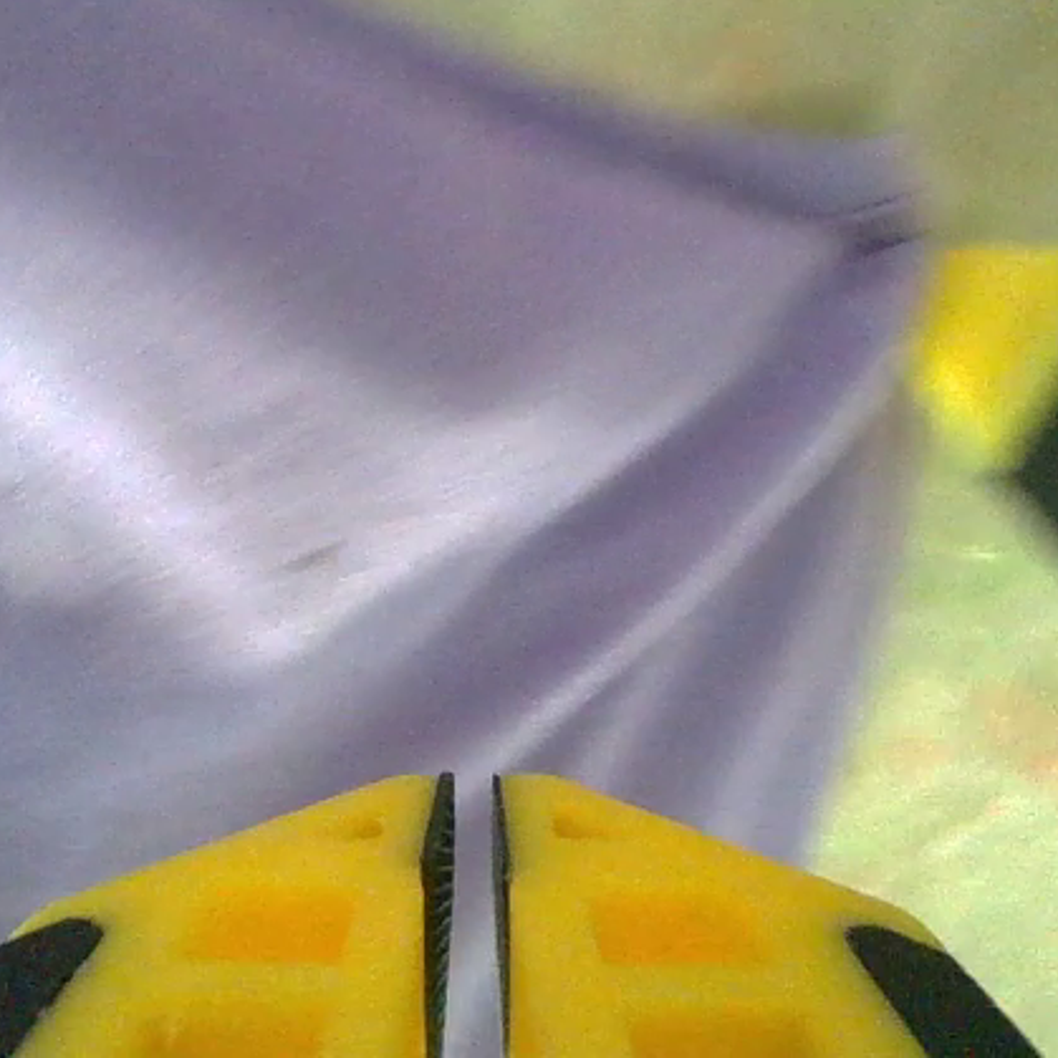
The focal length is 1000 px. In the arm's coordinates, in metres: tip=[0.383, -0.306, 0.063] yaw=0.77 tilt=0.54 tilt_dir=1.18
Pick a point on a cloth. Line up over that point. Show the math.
Cloth: at (215, 407)
Spot straight below the gripper: (299, 572)
Error right in the picture ~ -0.010 m
Error up in the picture ~ 0.025 m
Picture right, in the arm's axes = (cos(yaw), sin(yaw)) = (cos(0.77), sin(0.77)) = (0.718, 0.696)
Picture up, in the arm's axes = (-sin(yaw), cos(yaw)) = (-0.696, 0.718)
Move = error right * picture right + error up * picture up = -0.010 * (0.718, 0.696) + 0.025 * (-0.696, 0.718) = (-0.025, 0.011) m
Target = tip + move = (0.383, -0.306) + (-0.025, 0.011) = (0.358, -0.295) m
Length of the move = sqrt((-0.025)**2 + 0.011**2) = 0.027 m
Lined up before moving (within 0.02 m)? 0.027 >= 0.02, so no
